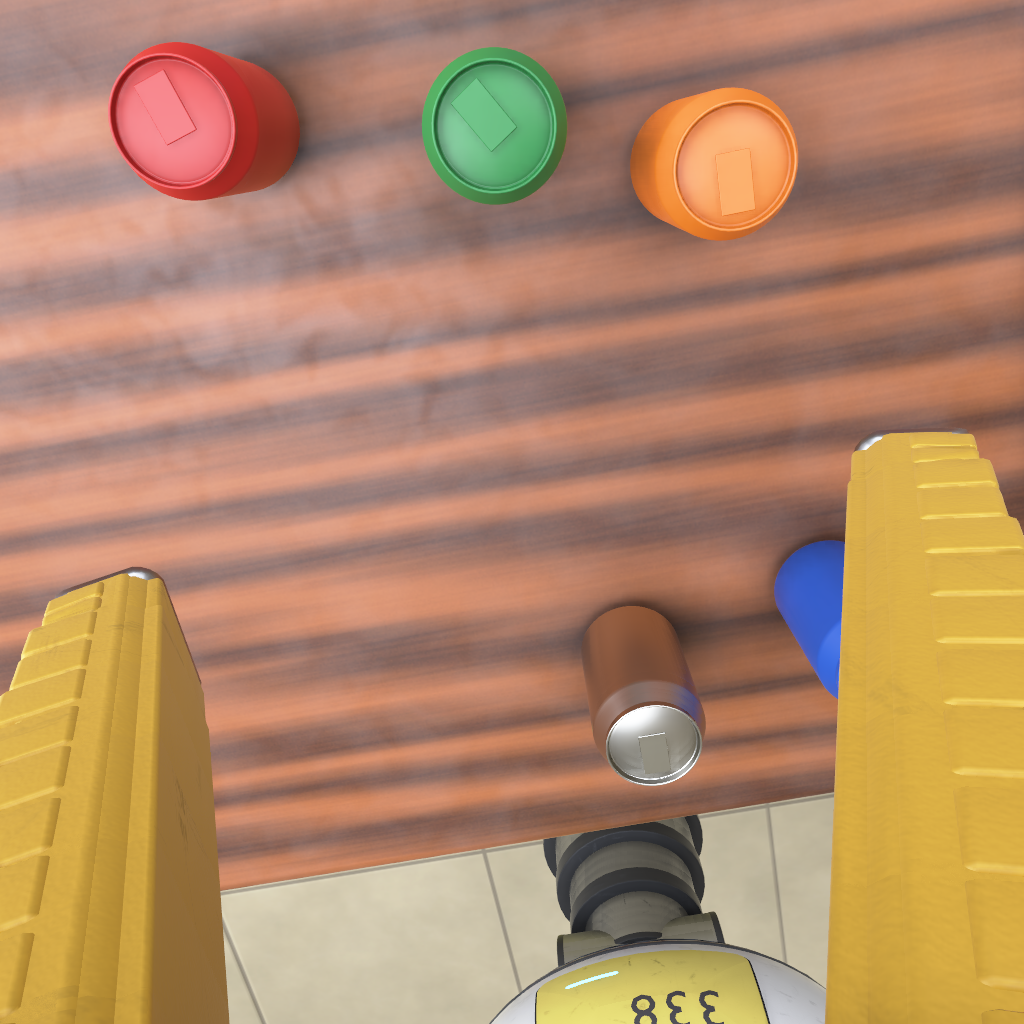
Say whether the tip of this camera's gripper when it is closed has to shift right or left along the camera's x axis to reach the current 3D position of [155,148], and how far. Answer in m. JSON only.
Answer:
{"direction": "left", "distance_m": 0.142}

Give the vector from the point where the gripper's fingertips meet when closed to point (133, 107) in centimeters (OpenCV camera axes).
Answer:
(-14.9, -17.0, 19.4)

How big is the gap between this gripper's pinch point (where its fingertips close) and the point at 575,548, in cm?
38.4

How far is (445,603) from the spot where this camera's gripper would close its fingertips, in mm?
400

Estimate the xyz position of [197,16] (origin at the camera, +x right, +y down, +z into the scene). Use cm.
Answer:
(-15.2, -24.0, 44.5)

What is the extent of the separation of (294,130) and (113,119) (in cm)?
9.9

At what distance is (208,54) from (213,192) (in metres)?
0.05

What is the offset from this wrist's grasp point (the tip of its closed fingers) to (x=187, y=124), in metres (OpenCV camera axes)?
(-0.128, -0.164, 0.195)

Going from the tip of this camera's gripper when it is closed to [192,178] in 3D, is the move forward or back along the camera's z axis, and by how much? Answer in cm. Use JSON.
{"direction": "forward", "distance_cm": 20.4}

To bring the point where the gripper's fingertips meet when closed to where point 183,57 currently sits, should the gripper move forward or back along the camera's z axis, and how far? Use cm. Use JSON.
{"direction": "forward", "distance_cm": 18.5}

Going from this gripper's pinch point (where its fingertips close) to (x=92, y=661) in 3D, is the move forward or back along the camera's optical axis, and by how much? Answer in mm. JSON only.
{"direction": "back", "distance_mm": 37}

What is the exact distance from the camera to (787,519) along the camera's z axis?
0.54 meters

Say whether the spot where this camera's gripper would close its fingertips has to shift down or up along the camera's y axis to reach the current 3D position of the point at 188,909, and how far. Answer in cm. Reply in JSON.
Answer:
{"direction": "down", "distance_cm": 3.2}

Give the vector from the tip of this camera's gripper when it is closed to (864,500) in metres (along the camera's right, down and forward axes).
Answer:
(0.052, -0.012, -0.033)

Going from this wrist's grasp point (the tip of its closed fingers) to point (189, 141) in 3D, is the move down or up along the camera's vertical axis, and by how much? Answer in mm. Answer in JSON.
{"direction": "up", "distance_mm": 158}

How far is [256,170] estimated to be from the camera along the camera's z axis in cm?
39.6

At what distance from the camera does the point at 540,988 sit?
24.63 inches

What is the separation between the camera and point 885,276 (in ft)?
1.62

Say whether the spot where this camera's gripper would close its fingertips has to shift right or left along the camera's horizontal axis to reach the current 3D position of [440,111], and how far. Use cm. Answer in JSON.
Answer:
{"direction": "left", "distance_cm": 2.8}
